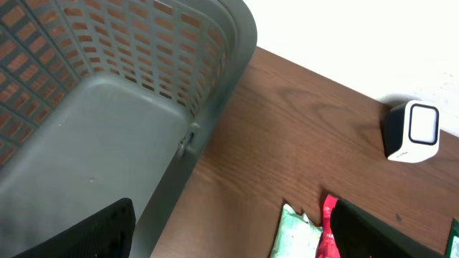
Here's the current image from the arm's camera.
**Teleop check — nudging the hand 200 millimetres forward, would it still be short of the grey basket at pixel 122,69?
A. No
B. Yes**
B. Yes

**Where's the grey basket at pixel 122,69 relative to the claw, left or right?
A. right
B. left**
B. left

